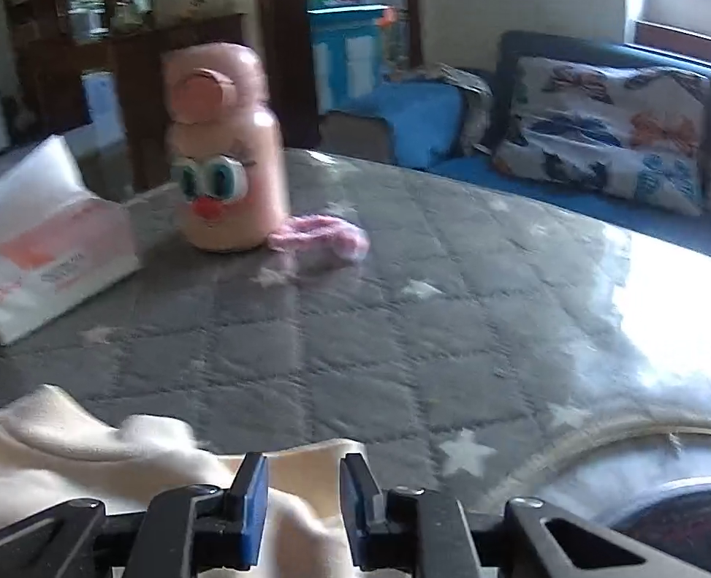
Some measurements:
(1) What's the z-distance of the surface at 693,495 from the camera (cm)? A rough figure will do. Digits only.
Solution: 20
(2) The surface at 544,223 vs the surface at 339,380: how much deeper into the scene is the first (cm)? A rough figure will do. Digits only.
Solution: 15
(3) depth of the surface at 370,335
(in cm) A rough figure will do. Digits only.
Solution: 31
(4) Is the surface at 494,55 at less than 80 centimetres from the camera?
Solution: No.
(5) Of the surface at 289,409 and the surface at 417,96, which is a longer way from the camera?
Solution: surface at 417,96
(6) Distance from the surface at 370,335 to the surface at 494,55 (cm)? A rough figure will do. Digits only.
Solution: 179
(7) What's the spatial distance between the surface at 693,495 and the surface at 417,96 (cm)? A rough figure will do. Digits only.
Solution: 134
